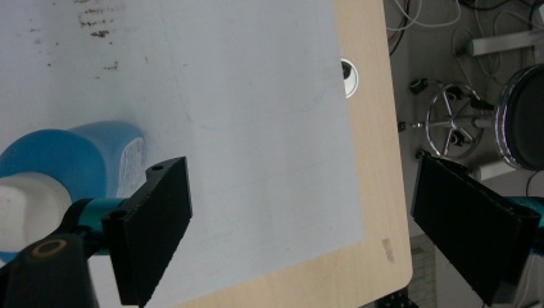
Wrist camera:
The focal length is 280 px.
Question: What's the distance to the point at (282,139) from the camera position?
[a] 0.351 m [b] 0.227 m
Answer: a

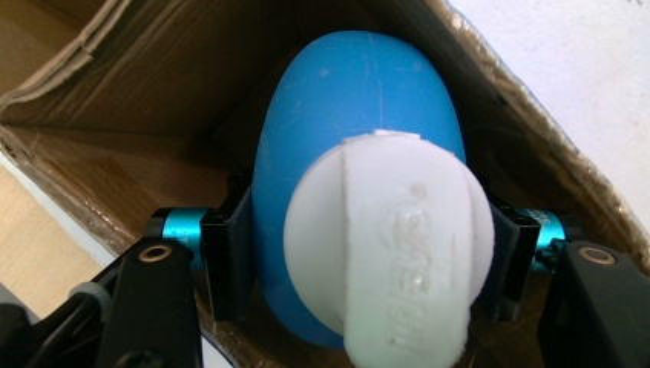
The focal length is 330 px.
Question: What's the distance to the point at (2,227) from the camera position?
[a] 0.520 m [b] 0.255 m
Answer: b

